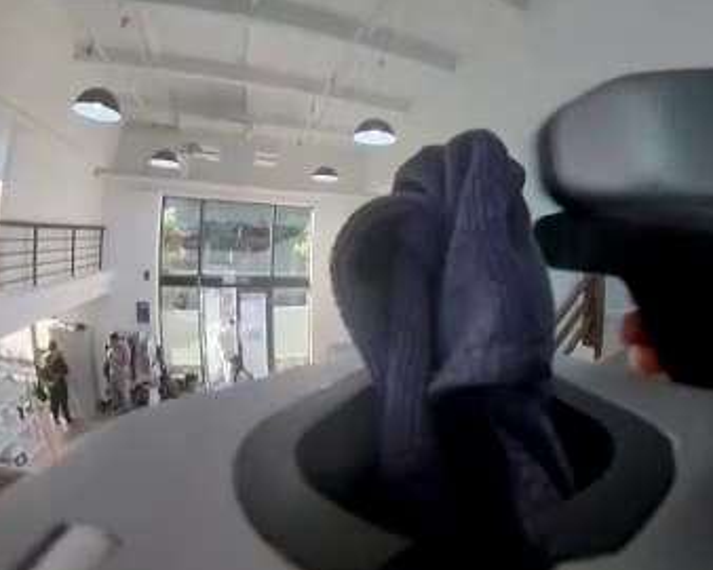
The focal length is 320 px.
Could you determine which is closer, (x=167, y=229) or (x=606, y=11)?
(x=606, y=11)

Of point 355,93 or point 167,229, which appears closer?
point 355,93

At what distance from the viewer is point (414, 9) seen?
2.508 meters

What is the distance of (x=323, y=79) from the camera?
163.86 inches

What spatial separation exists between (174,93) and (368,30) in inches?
141.13

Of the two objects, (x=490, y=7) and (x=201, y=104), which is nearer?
(x=490, y=7)

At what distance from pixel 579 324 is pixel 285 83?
4.733m

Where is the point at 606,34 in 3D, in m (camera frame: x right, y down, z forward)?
(1.901, -1.914, 1.452)

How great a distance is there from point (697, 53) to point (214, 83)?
19.414 ft

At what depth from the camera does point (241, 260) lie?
281.62 inches

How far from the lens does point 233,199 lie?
6753mm

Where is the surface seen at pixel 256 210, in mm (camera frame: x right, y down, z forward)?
(-2223, -1543, 7004)

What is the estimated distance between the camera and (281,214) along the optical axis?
715.1 centimetres

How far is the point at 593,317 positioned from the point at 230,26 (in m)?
4.886

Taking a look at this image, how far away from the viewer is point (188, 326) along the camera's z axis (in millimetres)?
7029

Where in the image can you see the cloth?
(444, 288)

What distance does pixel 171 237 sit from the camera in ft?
21.677

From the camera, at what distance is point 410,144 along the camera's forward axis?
4829 millimetres
